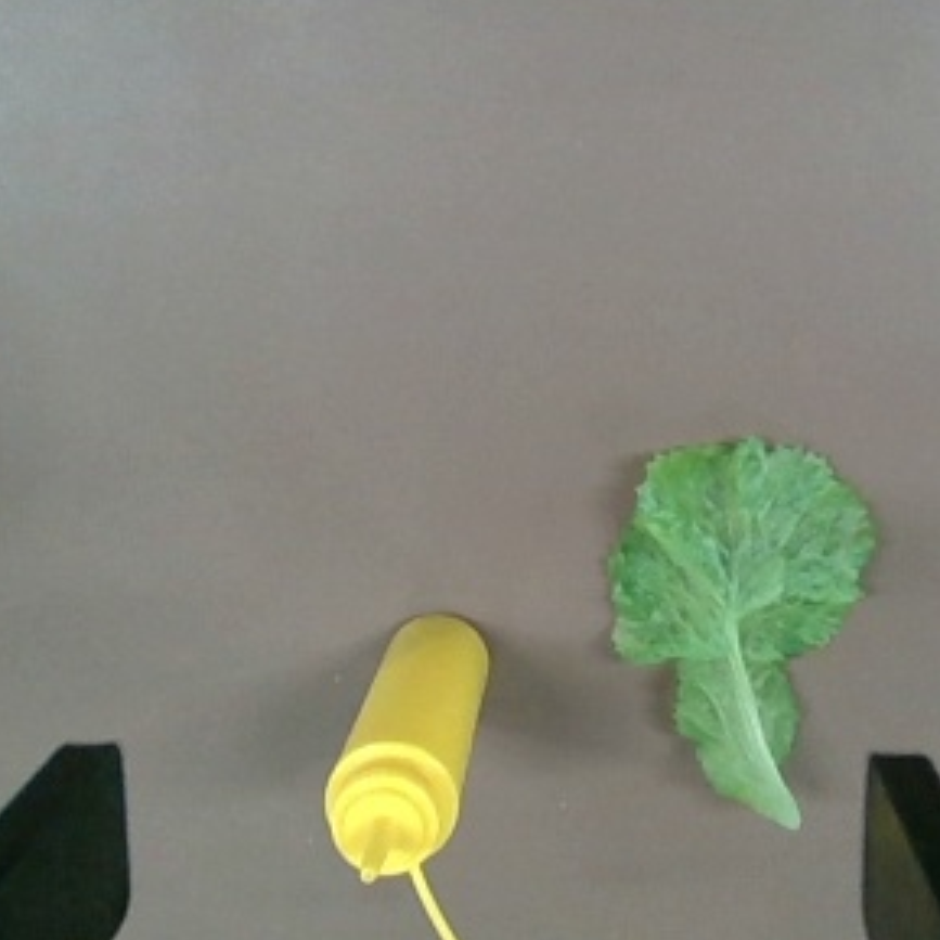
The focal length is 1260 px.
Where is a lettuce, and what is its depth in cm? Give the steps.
Position in the image: (736, 577)
Edges: (690, 742), (772, 444)
Size in the image = √((772 − 690)² + (742 − 444)²) = 309 px
Real size ≈ 14.0 cm
Distance = focal length × real size / size in the image = 1260 × 14.0 / 309 = 57.1 cm
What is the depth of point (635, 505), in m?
0.55
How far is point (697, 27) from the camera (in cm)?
53.8
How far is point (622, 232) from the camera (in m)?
0.55
